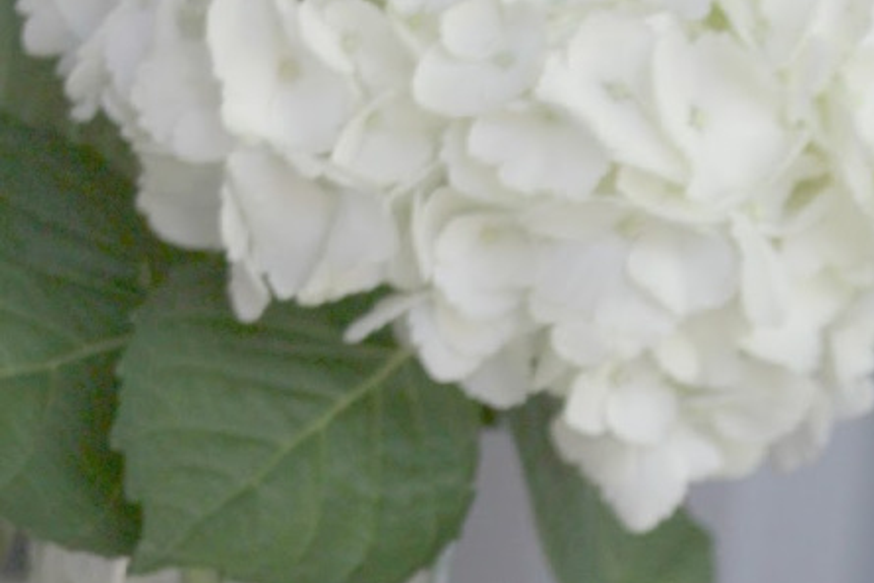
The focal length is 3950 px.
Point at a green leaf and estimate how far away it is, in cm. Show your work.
Location: (288, 446)
Edge pixels: (121, 373), (461, 522)
Size in pixels = √((461 − 121)² + (522 − 373)²) = 371 px
True size ≈ 6.6 cm
Distance = focal length × true size ÷ size in pixels = 3950 × 6.6 ÷ 371 = 70.3 cm
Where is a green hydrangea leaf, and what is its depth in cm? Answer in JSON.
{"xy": [632, 578], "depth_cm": 76.6}
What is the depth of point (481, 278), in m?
0.688
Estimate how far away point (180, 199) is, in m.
0.698
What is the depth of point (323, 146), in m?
0.678
